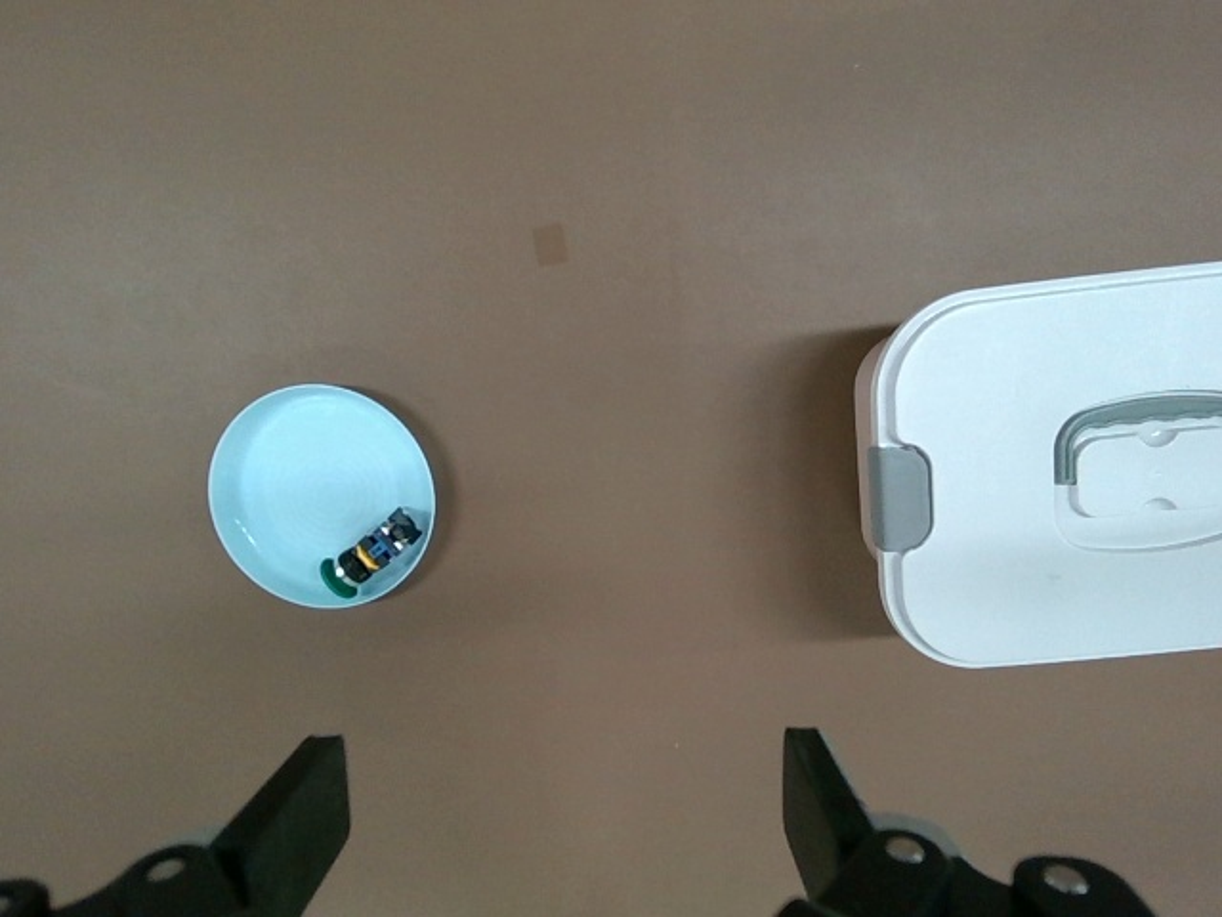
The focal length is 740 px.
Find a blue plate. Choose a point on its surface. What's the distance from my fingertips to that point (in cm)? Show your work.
Where the fingertips would meet: at (570, 746), depth ~ 16.4 cm
Blue plate: at (287, 470), depth ~ 60.5 cm
Forward = object depth - fingertip depth = 60.5 - 16.4 = 44.1 cm
Right of the fingertips ~ -26.0 cm
Down from the fingertips ~ -5.9 cm
Distance = sqrt(forward**2 + right**2 + down**2) = sqrt(44.1**2 + (-26.0)**2 + (-5.9)**2) = 51.5 cm
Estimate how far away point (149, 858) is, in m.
0.105
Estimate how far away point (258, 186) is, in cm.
57.3
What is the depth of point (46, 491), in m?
0.617
